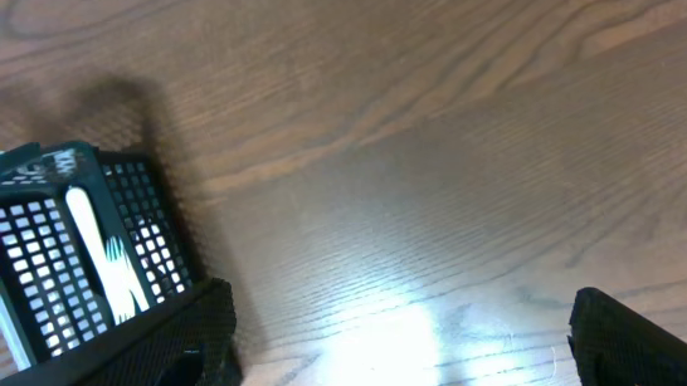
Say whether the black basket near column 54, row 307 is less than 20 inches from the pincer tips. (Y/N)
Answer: Y
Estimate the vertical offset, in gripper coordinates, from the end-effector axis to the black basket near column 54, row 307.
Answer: down by 8.1 inches
